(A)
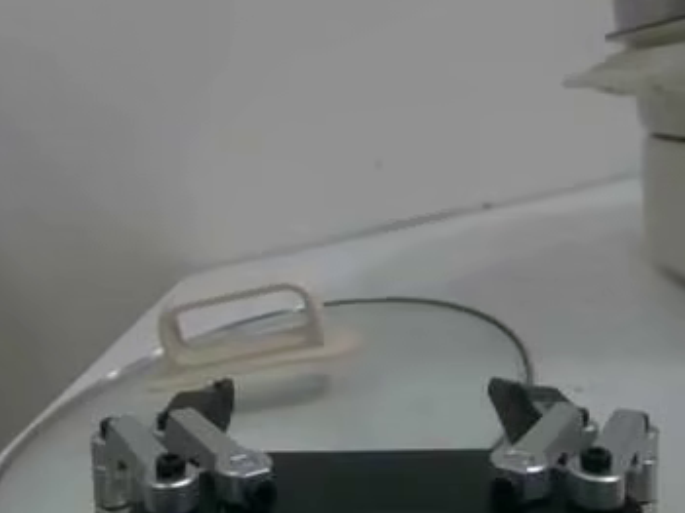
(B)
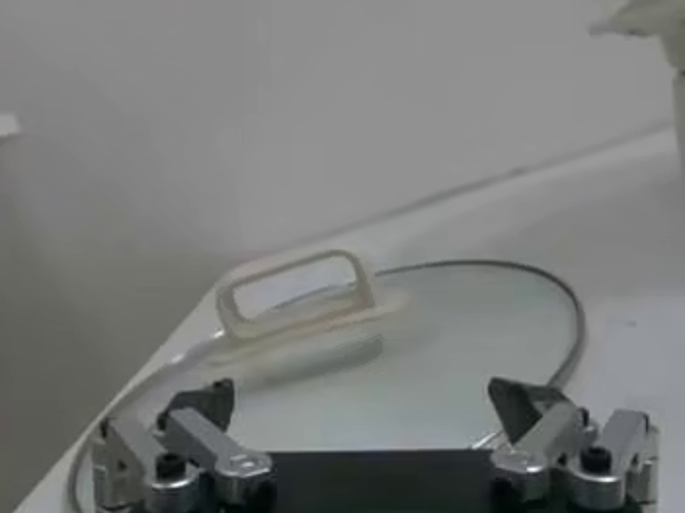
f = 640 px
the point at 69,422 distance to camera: 0.840 meters.
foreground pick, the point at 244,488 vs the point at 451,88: The point at 244,488.
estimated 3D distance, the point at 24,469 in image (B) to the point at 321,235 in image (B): 0.535 meters.
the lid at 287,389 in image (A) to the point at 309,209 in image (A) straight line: 0.365 meters.
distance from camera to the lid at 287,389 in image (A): 0.363 meters.
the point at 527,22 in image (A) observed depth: 0.639 meters.
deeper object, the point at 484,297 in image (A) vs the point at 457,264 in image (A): The point at 457,264 in image (A).
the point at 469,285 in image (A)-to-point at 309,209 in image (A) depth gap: 0.240 meters.
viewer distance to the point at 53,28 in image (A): 0.666 meters.
